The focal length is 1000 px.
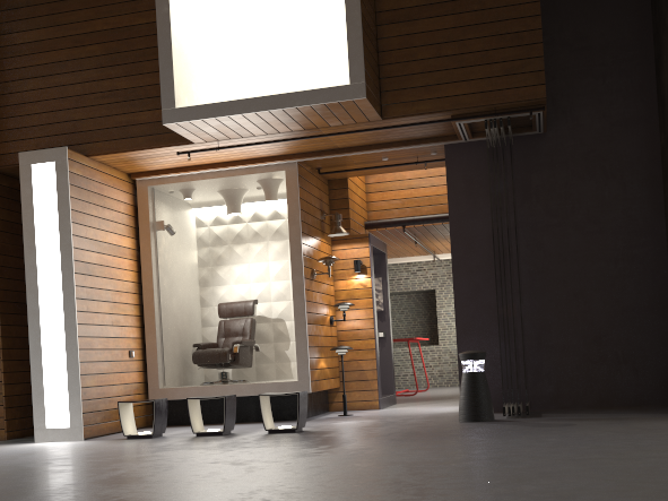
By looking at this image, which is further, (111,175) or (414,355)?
(414,355)

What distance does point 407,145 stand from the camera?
11.4 meters

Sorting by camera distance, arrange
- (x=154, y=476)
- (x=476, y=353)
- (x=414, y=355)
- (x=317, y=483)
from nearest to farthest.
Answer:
1. (x=317, y=483)
2. (x=154, y=476)
3. (x=476, y=353)
4. (x=414, y=355)

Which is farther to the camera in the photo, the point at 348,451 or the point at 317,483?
the point at 348,451

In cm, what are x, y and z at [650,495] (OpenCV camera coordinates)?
(140, 109, 445)

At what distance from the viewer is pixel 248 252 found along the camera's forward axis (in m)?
13.5

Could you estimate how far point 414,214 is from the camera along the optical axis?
1459cm

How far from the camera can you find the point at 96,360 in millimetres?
10647

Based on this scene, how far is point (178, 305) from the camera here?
41.8 feet

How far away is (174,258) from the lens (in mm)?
12790

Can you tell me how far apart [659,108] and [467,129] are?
2.05 meters

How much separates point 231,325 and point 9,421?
324 cm

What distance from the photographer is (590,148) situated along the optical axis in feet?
36.9

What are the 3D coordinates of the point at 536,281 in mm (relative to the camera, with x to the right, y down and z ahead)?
(2217, 347, 11223)

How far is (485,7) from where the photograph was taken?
10.2 meters

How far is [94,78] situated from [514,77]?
4465 millimetres

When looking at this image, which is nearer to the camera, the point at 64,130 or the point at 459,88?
the point at 459,88

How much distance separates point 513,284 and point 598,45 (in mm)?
2811

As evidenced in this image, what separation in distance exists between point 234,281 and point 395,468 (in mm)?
7753

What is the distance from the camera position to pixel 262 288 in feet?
44.1

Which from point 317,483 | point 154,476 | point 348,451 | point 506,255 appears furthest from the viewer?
point 506,255

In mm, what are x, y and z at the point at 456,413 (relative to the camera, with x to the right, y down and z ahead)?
(1380, 1842, 11331)

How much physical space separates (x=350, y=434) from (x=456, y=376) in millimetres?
11917
